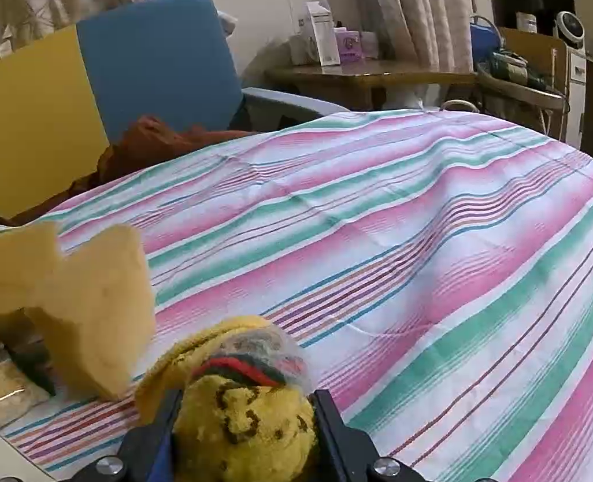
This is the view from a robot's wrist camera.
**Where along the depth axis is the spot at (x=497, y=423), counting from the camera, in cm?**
10.9 cm

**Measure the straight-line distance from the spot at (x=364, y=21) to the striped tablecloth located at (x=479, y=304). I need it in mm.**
1508 mm

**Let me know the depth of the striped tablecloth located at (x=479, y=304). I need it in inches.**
6.4 in

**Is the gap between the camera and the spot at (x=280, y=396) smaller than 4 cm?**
no

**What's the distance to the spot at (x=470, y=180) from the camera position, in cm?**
28.8 cm

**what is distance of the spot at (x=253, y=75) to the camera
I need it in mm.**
1216 mm

